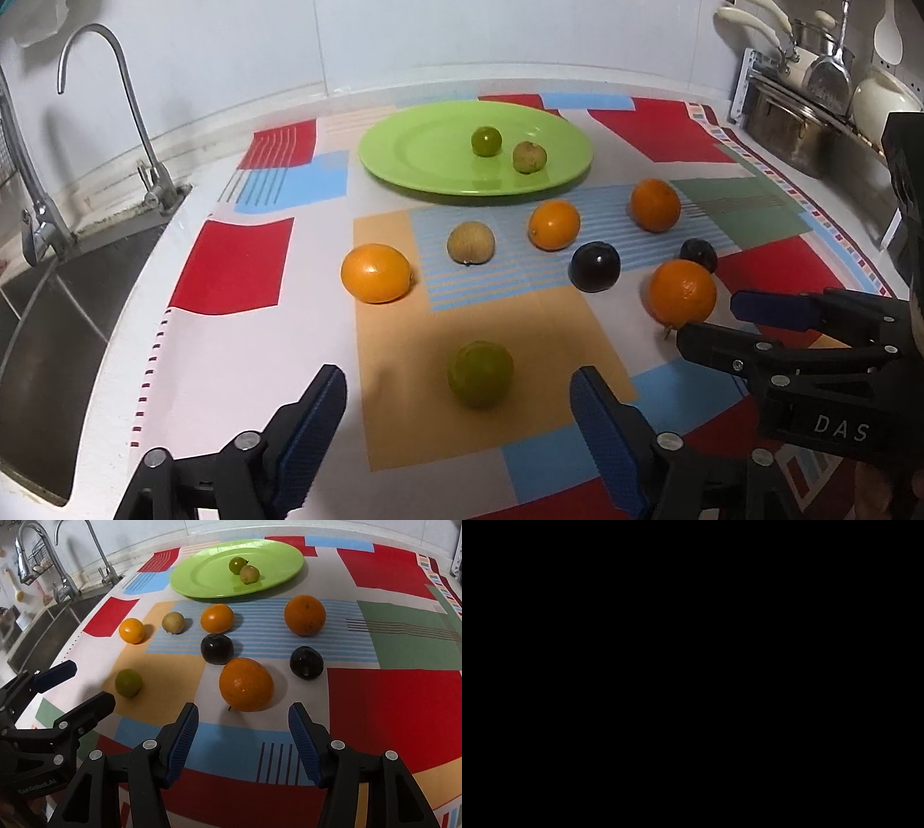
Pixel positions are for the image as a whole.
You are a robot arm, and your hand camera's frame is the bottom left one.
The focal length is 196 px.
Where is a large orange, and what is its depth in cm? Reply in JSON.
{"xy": [246, 684], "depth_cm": 12.6}
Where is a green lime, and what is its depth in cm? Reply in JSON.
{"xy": [128, 683], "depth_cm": 16.0}
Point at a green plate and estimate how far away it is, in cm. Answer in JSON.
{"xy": [202, 577], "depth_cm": 29.8}
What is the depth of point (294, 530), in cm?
34.7
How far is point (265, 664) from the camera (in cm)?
17.5
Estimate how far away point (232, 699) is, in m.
0.130
